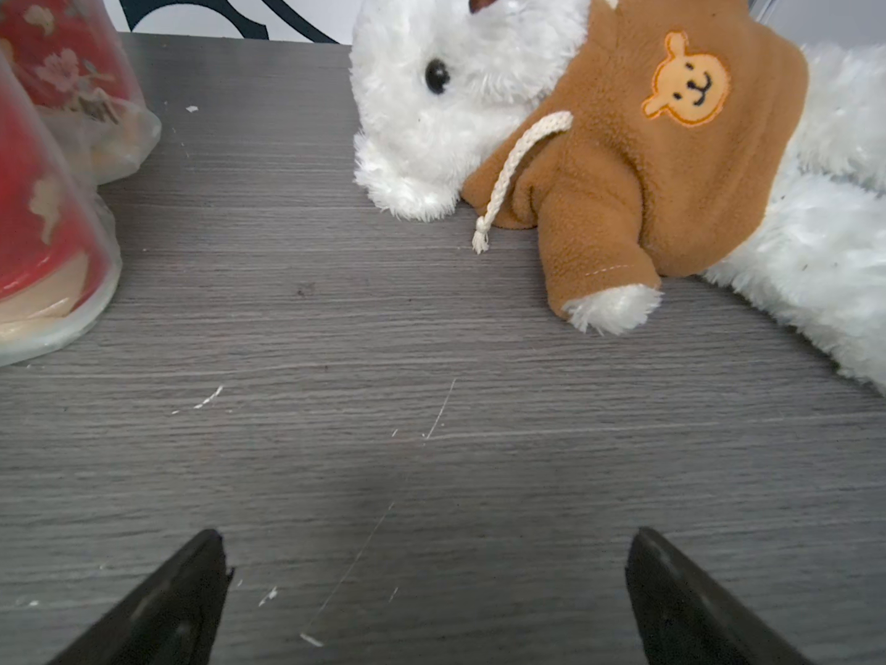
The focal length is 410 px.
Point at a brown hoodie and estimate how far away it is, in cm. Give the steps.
Position in the image: (643, 191)
Edges: (548, 295), (747, 7)
Size in pixels = sqrt((747 - 548)^2 + (295 - 7)^2) = 350 px
True size ≈ 14.3 cm
Depth = focal length * true size / size in pixels = 410 * 14.3 / 350 = 16.8 cm
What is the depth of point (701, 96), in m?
0.171
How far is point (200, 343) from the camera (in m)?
0.180
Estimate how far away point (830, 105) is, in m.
0.187
